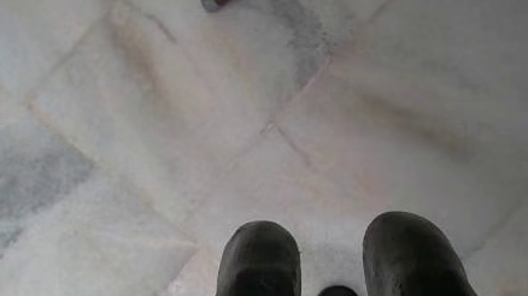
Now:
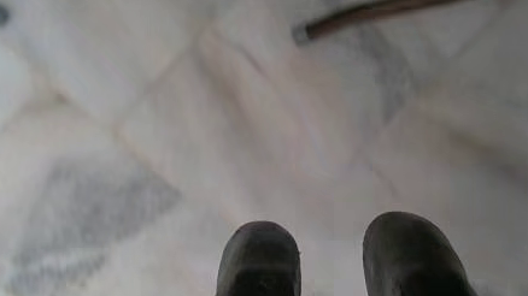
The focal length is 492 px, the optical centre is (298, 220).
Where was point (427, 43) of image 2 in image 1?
[341, 7]
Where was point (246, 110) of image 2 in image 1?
[159, 79]
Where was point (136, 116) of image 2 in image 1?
[50, 87]
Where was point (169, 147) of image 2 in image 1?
[83, 118]
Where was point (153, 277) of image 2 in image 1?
[69, 247]
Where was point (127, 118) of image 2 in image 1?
[41, 90]
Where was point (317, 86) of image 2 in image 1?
[230, 53]
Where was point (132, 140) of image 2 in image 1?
[46, 111]
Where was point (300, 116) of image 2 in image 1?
[213, 83]
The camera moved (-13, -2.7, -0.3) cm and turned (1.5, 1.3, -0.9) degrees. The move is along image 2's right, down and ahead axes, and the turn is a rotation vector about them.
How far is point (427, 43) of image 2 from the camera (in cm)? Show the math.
Same point in image 1: (341, 7)
Lens distortion: small
Corrected for the turn = (341, 7) rotated by (-1.5, -1.3, 0.9) degrees = (333, 23)
Disparity in x = 333 − 427 = -94 px
Pixels from centre = 333 − 298 = 35 px
Depth = (focal length × move right − pixels from centre × move ahead) / disparity = (492 × (-13) − 35 × (-0.3)) / (-94) = (-6396 − (-10.5)) / (-94) = -6385.5 / (-94) = 67.9 cm
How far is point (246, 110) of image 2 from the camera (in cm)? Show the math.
Same point in image 1: (159, 79)
Lens distortion: small
Corrected for the turn = (159, 79) rotated by (-1.5, -1.3, 0.9) degrees = (150, 90)
Disparity in x = 150 − 246 = -96 px
Pixels from centre = 150 − 298 = -148 px
Depth = (focal length × move right − pixels from centre × move ahead) / disparity = (492 × (-13) − (-148) × (-0.3)) / (-96) = (-6396 − 44.4) / (-96) = -6440.4 / (-96) = 67.1 cm
